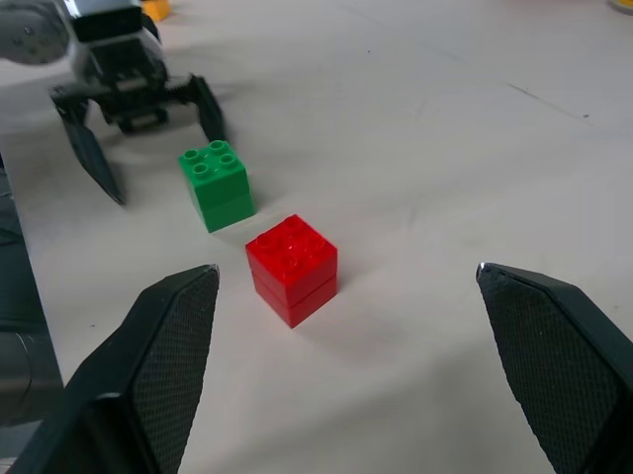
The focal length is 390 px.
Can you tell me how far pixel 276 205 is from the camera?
0.798 ft

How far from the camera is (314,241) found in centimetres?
17.6

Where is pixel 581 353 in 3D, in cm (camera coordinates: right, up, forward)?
(4.4, -1.9, 6.4)

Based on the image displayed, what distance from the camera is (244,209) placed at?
233 millimetres

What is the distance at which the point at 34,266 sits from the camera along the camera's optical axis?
8.57 inches

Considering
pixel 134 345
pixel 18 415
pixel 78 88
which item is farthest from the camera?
pixel 18 415

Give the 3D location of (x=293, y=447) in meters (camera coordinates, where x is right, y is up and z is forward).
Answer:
(-0.007, -0.077, 0.142)

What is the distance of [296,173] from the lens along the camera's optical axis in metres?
0.261

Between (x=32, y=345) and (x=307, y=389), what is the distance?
1.379 ft

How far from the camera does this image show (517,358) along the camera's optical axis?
0.083 m

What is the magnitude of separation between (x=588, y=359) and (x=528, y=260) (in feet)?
0.526

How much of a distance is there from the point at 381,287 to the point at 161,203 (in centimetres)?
14.6

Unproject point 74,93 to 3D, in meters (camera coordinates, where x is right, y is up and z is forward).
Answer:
(-0.156, 0.094, 0.254)

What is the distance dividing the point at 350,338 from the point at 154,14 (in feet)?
1.451

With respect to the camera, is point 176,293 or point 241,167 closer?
point 176,293

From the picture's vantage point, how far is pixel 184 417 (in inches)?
2.94

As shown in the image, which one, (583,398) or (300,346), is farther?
(300,346)

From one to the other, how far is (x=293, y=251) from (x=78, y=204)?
0.162 meters

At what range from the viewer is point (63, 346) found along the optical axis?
7.28 inches

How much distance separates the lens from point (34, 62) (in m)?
0.300

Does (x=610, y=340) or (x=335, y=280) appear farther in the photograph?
(x=335, y=280)

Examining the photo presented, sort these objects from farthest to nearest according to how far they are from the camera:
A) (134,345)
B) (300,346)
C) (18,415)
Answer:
(18,415)
(300,346)
(134,345)

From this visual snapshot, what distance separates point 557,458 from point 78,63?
31.9cm
